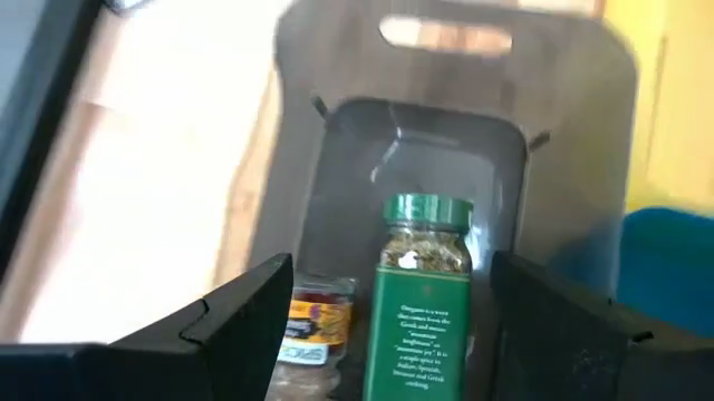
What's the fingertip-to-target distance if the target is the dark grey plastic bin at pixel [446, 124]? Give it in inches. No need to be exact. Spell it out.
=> five inches
